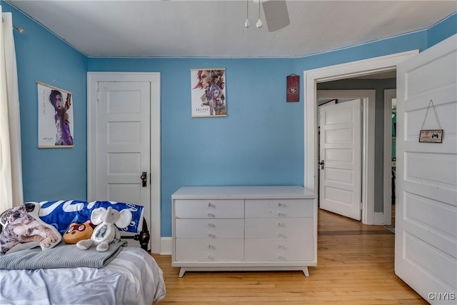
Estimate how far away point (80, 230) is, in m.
1.450
